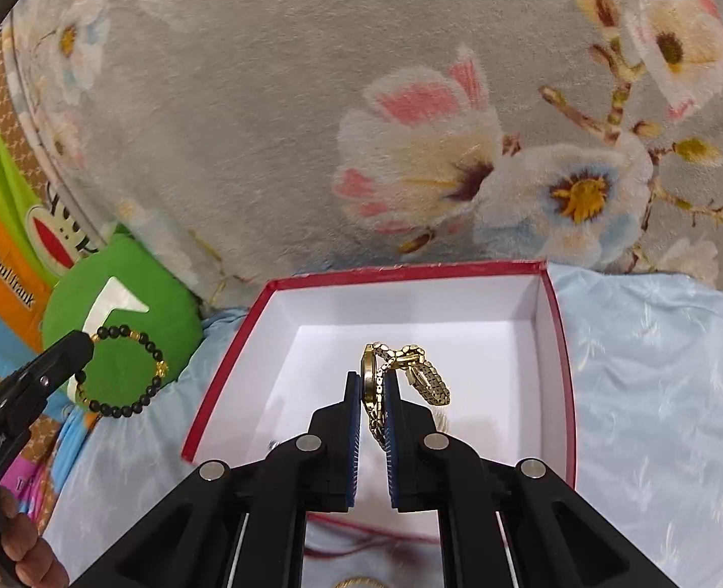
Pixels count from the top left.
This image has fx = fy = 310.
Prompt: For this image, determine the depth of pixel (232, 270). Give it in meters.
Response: ~0.447 m

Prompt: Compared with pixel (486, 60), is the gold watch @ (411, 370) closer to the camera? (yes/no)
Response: yes

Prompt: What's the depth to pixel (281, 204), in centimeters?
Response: ~35.0 cm

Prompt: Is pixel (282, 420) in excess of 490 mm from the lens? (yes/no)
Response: no

